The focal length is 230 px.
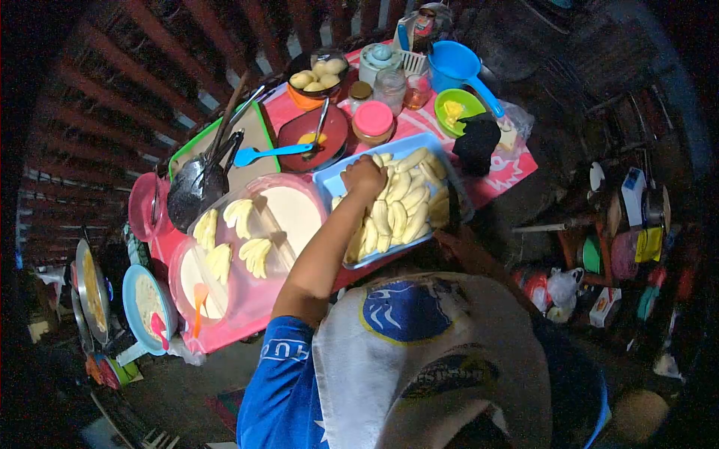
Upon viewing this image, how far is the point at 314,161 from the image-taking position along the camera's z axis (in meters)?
0.56

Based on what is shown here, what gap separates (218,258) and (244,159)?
0.28 metres

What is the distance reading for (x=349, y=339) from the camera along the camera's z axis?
206 mm

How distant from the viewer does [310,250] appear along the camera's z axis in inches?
12.93

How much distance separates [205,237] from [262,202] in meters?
0.17

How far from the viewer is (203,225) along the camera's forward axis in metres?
0.45

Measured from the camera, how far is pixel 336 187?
0.55 metres

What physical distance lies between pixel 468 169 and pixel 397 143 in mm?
192

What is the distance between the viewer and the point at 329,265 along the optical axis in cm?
33.1

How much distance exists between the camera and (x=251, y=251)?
1.443ft

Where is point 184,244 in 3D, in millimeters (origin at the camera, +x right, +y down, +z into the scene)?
(-509, 56, 488)

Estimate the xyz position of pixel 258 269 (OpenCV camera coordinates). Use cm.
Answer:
(-22.8, 9.4, 43.9)

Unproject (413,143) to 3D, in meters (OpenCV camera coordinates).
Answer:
(0.116, -0.206, 0.550)

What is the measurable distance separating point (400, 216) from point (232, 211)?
1.220 ft

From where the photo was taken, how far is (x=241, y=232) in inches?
17.74

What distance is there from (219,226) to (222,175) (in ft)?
0.59

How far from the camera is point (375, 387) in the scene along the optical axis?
0.492ft
